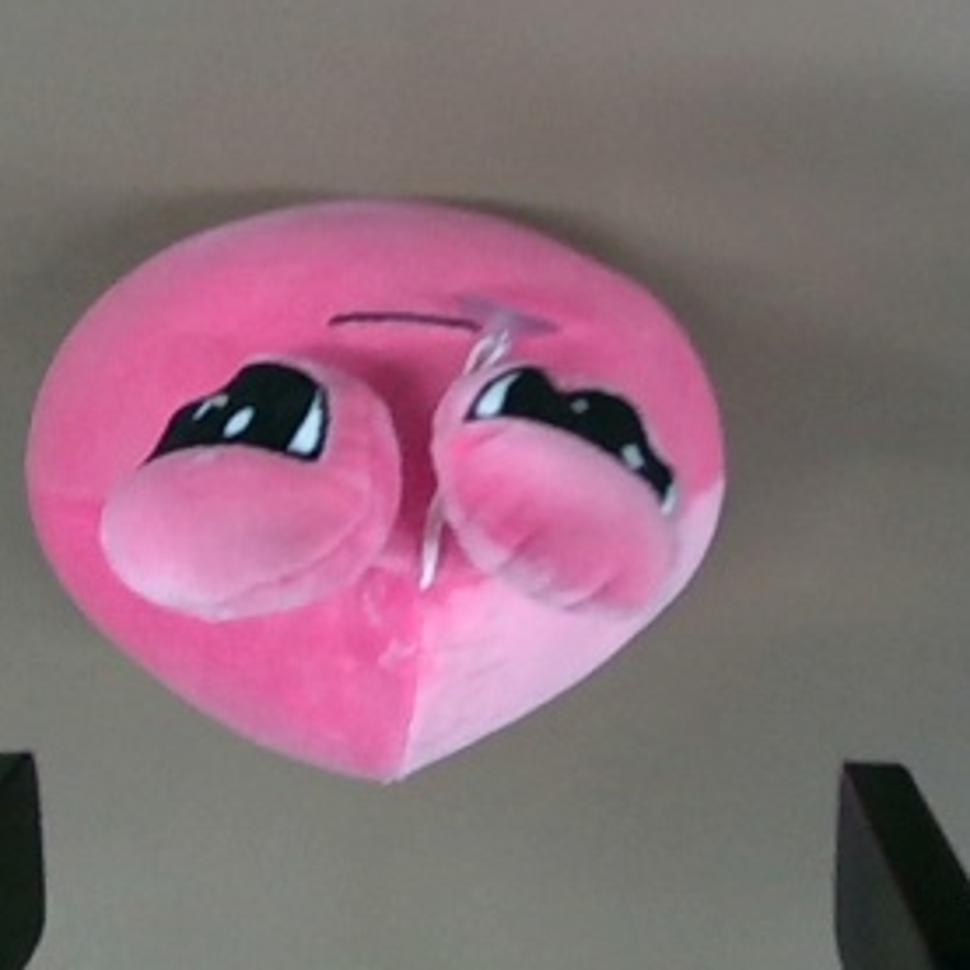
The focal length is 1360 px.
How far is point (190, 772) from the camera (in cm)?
47.4
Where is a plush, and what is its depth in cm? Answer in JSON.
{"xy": [376, 456], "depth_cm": 25.9}
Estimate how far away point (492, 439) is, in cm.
26.0
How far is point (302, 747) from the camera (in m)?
0.334
